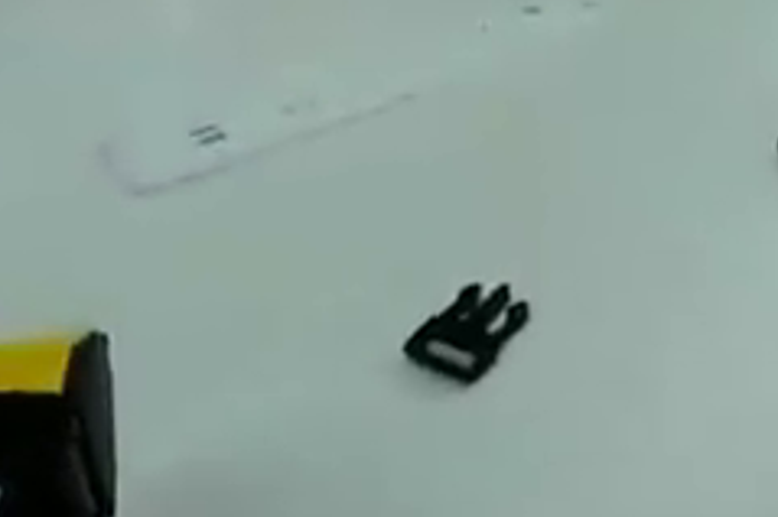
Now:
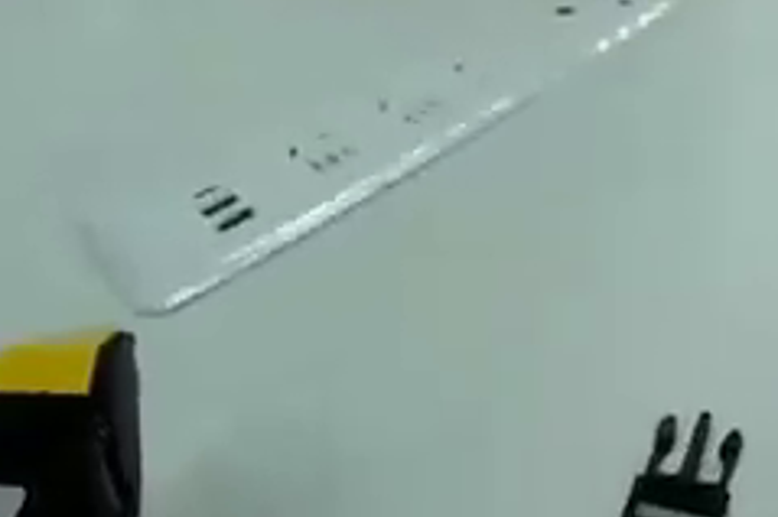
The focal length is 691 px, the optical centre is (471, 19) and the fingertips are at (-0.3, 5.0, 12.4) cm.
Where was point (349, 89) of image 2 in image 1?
[387, 88]
